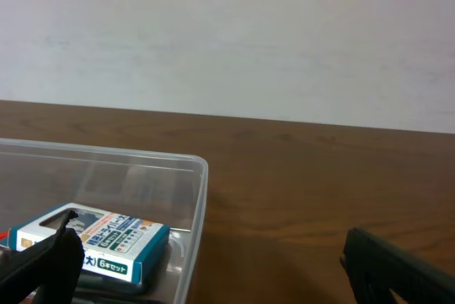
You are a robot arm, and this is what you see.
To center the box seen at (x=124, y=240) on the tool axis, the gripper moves 8.2 centimeters to the left and 11.2 centimeters down.
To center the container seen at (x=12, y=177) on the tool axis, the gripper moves 21.9 centimeters to the left and 7.9 centimeters down.
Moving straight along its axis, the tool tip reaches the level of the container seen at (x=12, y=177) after 18.4 centimeters.
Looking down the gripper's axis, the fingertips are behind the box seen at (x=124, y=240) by 12.6 centimeters.
